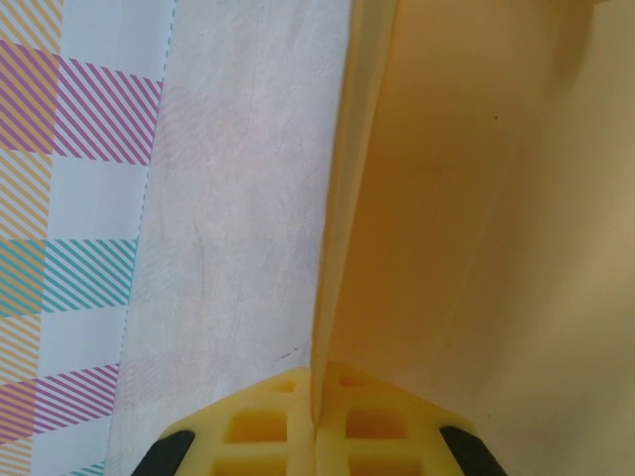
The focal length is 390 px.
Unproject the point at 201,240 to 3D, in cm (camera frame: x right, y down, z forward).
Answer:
(-8.6, 0.1, 30.5)

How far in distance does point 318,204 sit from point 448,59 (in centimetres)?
9.3

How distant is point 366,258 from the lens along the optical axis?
162 millimetres

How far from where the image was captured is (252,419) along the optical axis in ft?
0.232

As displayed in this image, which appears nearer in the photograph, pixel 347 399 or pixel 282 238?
pixel 347 399

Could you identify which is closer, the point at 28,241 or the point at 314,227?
the point at 314,227

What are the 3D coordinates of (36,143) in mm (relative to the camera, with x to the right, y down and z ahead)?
(-249, -87, 348)

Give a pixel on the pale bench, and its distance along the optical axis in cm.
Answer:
(243, 197), 26.0 cm

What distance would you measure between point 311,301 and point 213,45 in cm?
20.9

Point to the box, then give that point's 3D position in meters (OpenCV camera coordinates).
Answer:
[465,197], at (0.053, -0.014, 0.133)

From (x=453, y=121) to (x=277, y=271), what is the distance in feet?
0.439

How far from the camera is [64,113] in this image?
0.351 meters

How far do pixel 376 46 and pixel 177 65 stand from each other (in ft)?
0.781

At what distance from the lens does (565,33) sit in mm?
113

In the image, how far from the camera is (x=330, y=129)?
0.199m

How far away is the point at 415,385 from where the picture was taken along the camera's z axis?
0.142 m

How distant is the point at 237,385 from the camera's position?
26.6 cm

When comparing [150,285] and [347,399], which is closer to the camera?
[347,399]

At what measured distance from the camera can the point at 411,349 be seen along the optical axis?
145 mm
